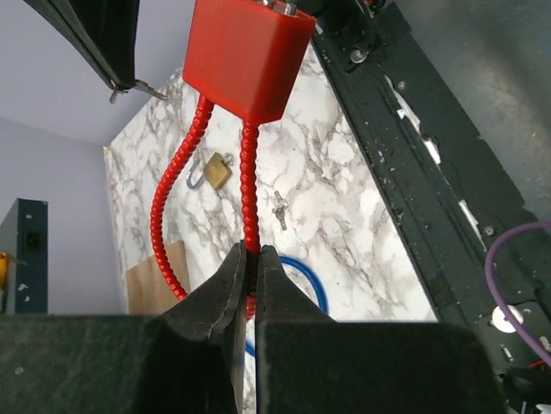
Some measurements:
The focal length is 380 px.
The spot at (74, 2) sits 0.239 m from the camera.
The segment joining the spot at (107, 291) and the spot at (465, 322) has a length of 0.817 m.
Depth comparison of the spot at (95, 207) and the spot at (465, 322): the farther is the spot at (95, 207).
Measured from the camera, the farther of the spot at (20, 244) and the spot at (107, 291) is the spot at (107, 291).
The camera depth at the spot at (87, 220) is 0.993 m.
The camera depth at the spot at (4, 173) is 0.882 m.
As the crow flies, the spot at (4, 173) to the spot at (87, 220) is 0.217 m.
